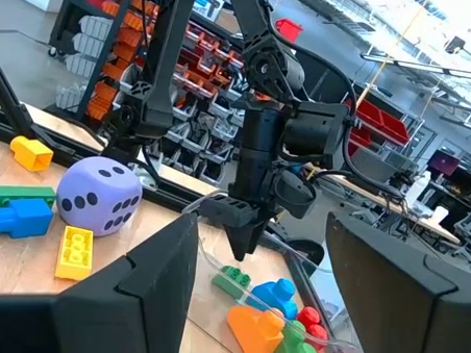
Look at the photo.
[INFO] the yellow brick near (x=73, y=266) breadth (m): 0.03
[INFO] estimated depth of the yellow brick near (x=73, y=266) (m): 0.35
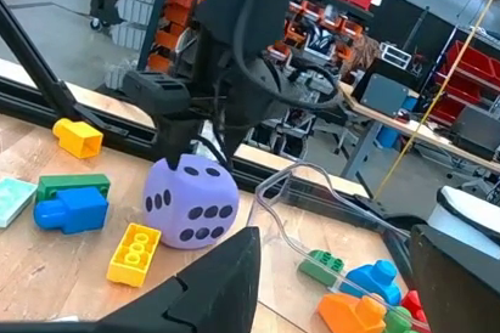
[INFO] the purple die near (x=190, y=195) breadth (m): 0.10
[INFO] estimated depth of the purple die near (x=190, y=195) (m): 0.40
